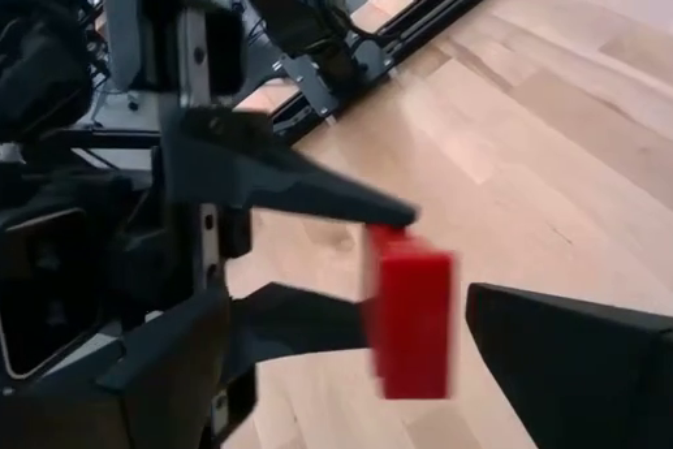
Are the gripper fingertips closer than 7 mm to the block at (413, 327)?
No
